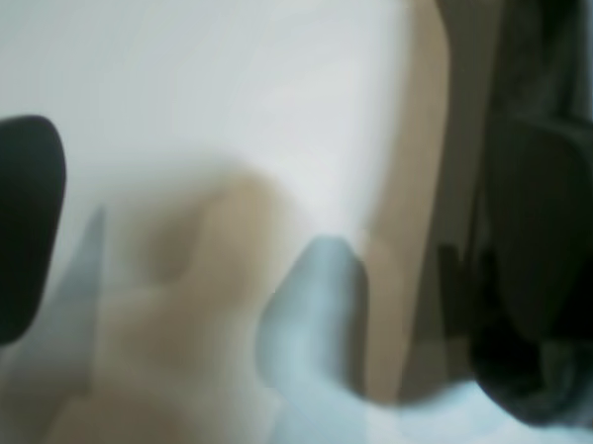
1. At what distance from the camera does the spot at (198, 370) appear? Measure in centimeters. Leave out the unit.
14.4
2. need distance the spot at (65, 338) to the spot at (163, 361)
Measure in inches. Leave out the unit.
1.0
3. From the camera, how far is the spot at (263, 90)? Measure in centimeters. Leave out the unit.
16.2
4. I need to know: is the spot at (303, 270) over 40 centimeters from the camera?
No
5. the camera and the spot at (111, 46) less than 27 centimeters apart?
Yes
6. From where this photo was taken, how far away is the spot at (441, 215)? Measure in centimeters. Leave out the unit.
16.9
